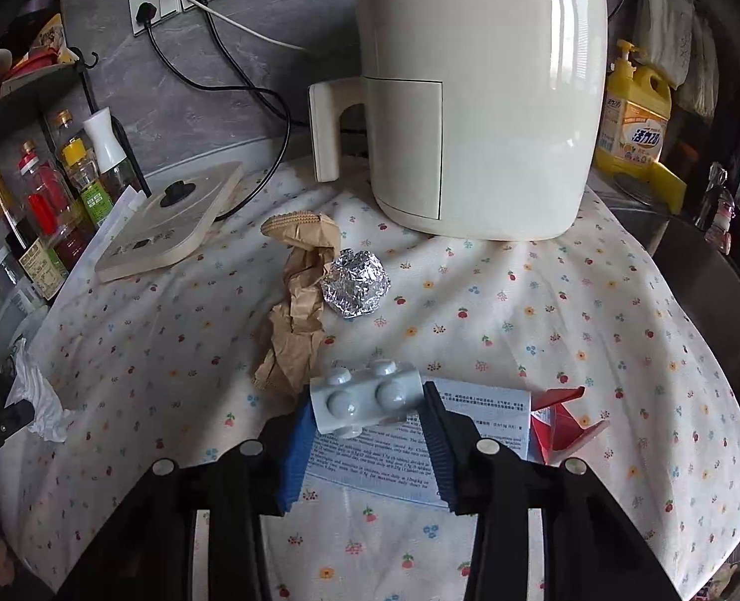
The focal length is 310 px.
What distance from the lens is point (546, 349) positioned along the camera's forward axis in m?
0.174

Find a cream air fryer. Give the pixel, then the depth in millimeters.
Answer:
(476, 94), 154 millimeters

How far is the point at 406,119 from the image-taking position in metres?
0.184

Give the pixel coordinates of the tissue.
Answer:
(33, 398)

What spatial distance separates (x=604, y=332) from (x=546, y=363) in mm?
61

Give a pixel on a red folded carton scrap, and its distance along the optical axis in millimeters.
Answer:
(561, 418), 139 millimeters

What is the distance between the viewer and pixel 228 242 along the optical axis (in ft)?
0.888

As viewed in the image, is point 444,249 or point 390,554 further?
point 444,249

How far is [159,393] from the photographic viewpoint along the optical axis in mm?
174

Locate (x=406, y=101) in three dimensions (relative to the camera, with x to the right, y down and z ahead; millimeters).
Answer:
(25, -134, 173)

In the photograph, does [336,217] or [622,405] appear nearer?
[622,405]

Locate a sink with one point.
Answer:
[705,294]

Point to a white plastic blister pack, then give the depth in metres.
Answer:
(361, 393), 0.110 metres

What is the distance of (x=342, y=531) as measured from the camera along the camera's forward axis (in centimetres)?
11.6

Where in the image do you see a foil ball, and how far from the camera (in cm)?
[357,284], 18.6 cm

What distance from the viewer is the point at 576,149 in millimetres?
173

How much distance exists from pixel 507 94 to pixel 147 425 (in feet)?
1.063

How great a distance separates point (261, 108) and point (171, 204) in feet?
0.604

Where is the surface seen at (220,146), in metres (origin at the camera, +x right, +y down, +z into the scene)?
(-0.229, -0.240, 0.390)

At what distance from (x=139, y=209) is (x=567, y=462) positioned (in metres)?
0.521

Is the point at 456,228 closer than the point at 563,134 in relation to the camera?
No

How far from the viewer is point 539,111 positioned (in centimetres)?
15.3

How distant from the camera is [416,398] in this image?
11.1cm
